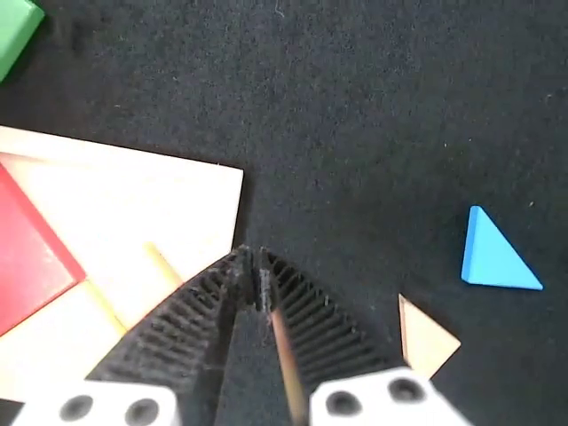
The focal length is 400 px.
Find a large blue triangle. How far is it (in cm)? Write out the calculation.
Position in the image: (492, 262)
Edges: (465, 281), (510, 245)
Apparent size = √((510 - 465)² + (281 - 245)²) = 58 px
Real size ≈ 2.5 cm
Depth = focal length · real size / apparent size = 400 · 2.5 / 58 = 17.2 cm
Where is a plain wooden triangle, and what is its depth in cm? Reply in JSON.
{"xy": [429, 345], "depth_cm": 18.8}
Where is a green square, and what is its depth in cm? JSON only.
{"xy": [20, 15], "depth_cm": 16.5}
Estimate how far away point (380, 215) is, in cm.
18.4
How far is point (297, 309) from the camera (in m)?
0.104
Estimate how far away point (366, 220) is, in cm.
18.4
